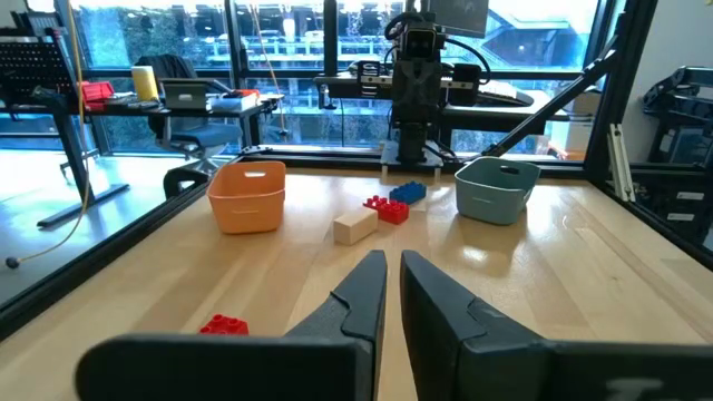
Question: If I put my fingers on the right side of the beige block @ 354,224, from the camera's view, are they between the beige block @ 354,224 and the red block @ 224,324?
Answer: no

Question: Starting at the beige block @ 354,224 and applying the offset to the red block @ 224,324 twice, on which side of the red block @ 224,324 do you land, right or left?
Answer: left

